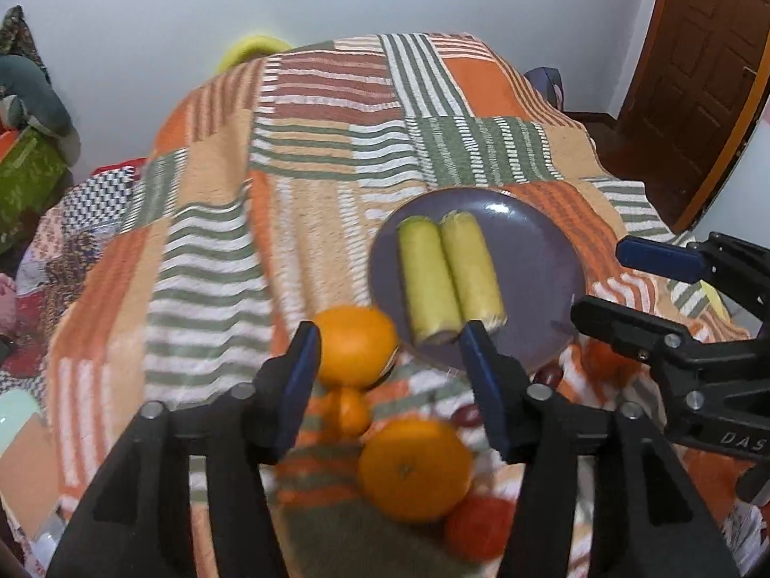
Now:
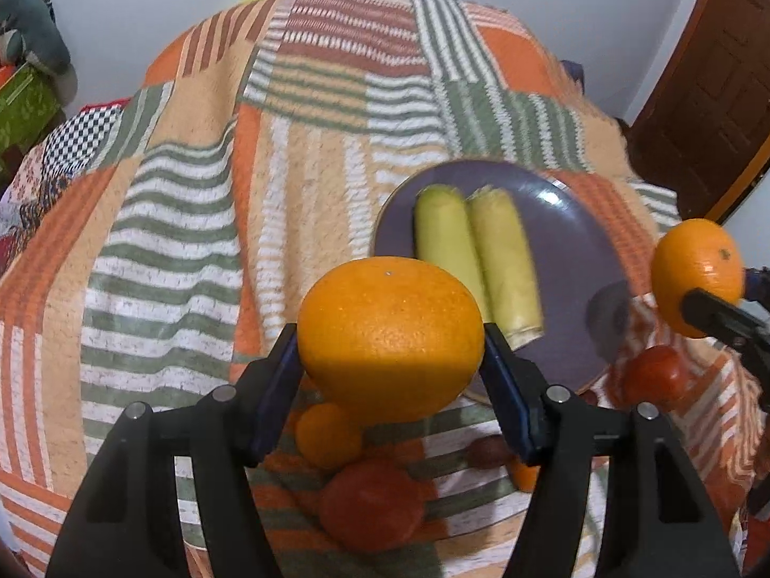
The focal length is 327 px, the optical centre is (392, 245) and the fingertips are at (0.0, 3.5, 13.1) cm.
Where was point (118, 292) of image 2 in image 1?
[172, 326]
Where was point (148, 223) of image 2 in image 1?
[189, 271]
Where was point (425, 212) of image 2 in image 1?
[404, 240]
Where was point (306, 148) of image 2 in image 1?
[308, 199]
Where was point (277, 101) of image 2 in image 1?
[279, 162]
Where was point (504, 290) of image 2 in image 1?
[470, 293]
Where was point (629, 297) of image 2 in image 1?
[589, 285]
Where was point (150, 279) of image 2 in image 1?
[197, 314]
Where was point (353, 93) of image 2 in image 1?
[341, 145]
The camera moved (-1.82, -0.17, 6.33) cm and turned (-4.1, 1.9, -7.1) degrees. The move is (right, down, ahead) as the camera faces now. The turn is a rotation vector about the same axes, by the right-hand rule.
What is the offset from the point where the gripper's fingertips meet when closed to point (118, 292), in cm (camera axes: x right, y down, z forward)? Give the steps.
In image 1: (172, 326)
Lens distortion: too large to triangulate
Estimated depth ~ 15.4 cm
Right of the camera ~ -17.7 cm
Down from the camera ~ 3.1 cm
Offset = (right, down, depth) - fingertips = (-17.7, 3.1, 15.4) - (0.0, 3.5, 13.1) = (-17.7, -0.4, 2.3) cm
Would closing now pinch that exact spot? no
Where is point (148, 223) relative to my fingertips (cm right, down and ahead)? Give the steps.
In image 1: (189, 271)
Lens distortion: too large to triangulate
Estimated depth ~ 18.5 cm
Right of the camera ~ -17.4 cm
Down from the camera ~ -1.6 cm
Offset = (right, down, depth) - fingertips = (-17.4, -1.6, 18.5) - (0.0, 3.5, 13.1) = (-17.4, -5.1, 5.4) cm
Would closing now pinch that exact spot? no
